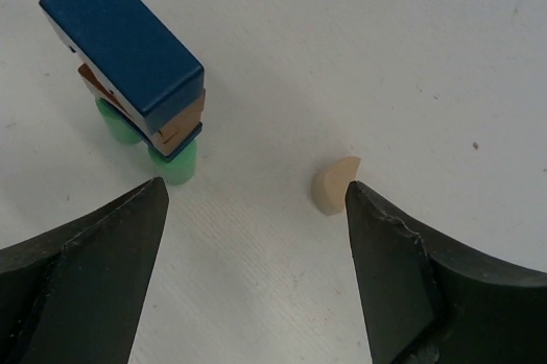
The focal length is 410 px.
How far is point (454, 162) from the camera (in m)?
0.357
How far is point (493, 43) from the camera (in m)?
0.399
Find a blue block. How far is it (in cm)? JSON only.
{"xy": [127, 43], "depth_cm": 15.0}
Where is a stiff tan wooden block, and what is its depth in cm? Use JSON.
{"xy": [331, 182], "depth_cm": 29.9}
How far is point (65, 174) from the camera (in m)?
0.288
